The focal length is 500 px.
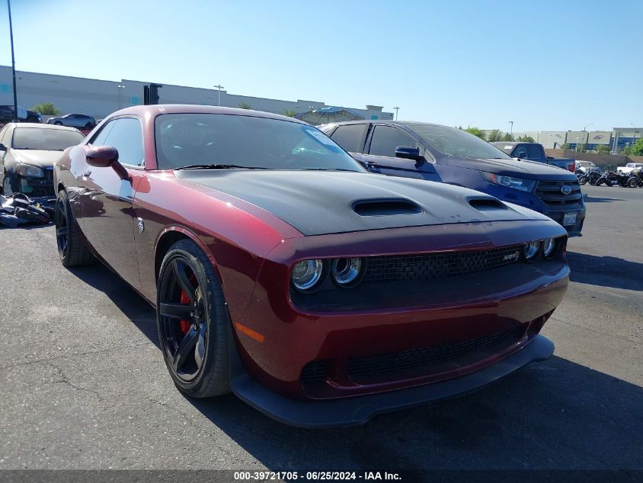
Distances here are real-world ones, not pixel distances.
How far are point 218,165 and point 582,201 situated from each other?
544 centimetres

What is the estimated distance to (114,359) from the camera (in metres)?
2.94

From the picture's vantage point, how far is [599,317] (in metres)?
4.19

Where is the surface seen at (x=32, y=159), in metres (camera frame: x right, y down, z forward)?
(-4.53, -1.29, 7.85)

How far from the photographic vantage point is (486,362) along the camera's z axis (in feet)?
7.71

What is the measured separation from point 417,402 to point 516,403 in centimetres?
89

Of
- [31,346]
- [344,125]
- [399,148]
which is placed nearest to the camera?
[31,346]

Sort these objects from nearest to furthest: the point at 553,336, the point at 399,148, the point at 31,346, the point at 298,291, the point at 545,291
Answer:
the point at 298,291 < the point at 545,291 < the point at 31,346 < the point at 553,336 < the point at 399,148

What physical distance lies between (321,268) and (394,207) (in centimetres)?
61

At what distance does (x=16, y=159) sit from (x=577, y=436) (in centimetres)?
840

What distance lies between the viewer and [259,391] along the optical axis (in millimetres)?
2047

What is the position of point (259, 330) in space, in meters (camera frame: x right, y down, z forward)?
(-0.24, 0.34, 1.94)

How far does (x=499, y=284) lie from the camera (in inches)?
90.1

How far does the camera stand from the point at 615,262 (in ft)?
21.1

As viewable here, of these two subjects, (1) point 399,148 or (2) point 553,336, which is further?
(1) point 399,148

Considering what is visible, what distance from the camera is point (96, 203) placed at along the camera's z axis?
3628mm

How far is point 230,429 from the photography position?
7.46ft

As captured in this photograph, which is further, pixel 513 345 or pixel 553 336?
pixel 553 336

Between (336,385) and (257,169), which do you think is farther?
(257,169)

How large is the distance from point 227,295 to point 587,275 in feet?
16.3

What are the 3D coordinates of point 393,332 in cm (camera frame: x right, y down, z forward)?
(28, 35, 194)

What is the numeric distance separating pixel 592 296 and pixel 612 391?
2.19 meters

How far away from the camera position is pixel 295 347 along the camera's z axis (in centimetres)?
186
